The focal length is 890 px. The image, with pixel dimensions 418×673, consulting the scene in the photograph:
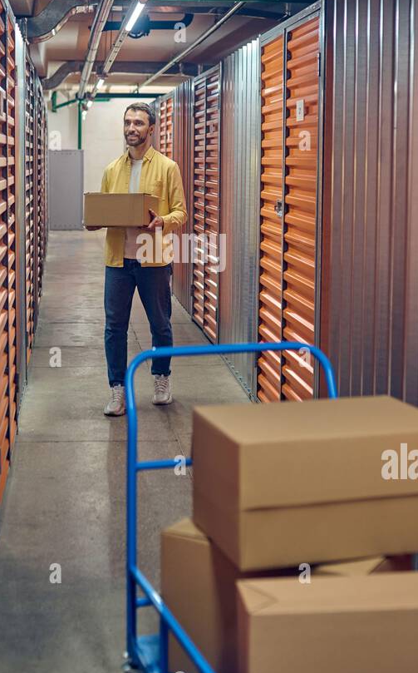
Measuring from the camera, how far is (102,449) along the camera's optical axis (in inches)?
221

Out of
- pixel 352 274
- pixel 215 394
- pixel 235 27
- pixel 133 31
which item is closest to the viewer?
pixel 352 274

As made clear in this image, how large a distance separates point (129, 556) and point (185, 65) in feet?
52.9

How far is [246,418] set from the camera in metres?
2.36

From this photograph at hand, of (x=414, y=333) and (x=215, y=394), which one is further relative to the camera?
(x=215, y=394)

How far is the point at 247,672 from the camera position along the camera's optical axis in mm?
2051

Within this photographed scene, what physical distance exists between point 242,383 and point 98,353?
5.76 feet

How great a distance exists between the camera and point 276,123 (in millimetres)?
6011

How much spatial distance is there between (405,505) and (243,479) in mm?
449

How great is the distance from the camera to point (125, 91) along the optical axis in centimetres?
2424

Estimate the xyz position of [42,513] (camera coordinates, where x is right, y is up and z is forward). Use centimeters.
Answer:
(-85, -90, 459)

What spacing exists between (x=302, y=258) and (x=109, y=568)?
2307 millimetres

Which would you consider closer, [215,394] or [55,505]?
[55,505]

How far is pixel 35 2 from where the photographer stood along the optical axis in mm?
9124

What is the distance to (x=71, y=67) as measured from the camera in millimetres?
16753

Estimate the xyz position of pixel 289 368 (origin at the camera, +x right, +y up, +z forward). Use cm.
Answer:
(51, -20, 567)

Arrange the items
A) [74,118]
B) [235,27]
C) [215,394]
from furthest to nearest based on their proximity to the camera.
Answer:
1. [74,118]
2. [235,27]
3. [215,394]

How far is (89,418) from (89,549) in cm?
216

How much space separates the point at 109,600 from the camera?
3714mm

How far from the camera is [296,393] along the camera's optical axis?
18.2 feet

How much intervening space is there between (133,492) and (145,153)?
392cm

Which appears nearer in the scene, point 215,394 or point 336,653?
point 336,653

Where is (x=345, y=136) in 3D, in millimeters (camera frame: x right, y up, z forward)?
(675, 993, 4398)
